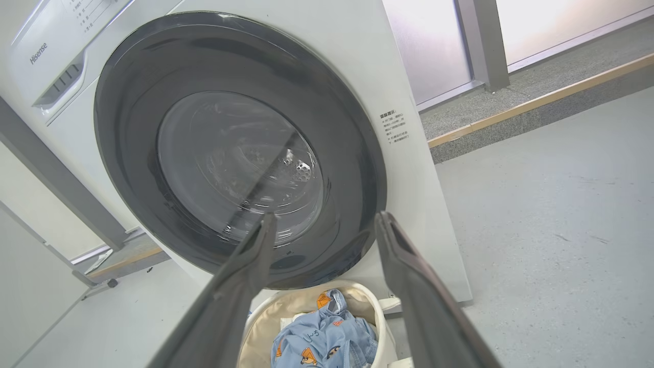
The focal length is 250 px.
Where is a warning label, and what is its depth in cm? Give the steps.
Pixel: (394, 123)
Edge pixels: (390, 111), (399, 141)
Apparent span = √((399 - 390)² + (141 - 111)²) = 31 px
Actual span ≈ 4.3 cm
Depth = focal length · actual span / apparent span = 250 · 4.3 / 31 = 34.7 cm
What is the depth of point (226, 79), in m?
0.320
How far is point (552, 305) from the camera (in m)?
0.441
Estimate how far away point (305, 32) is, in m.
0.298
